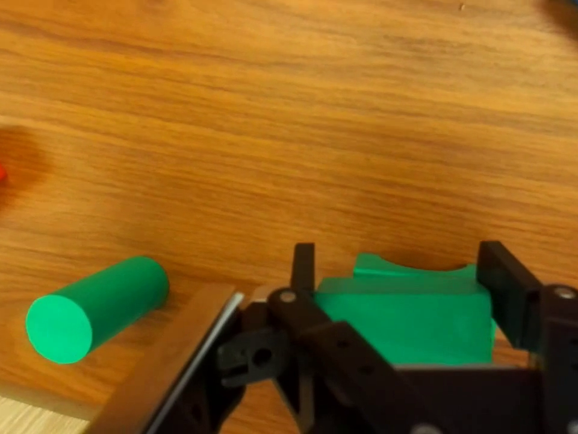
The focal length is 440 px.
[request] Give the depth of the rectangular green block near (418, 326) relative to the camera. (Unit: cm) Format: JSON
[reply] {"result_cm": 14.3}
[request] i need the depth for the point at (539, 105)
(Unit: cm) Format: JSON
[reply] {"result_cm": 19.0}
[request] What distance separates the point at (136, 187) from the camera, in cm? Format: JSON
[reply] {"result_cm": 24.8}
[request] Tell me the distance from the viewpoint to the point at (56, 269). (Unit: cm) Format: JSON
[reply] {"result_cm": 26.9}
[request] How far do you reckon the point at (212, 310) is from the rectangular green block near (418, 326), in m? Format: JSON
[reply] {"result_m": 0.070}
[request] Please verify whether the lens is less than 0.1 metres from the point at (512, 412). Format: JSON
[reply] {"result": true}
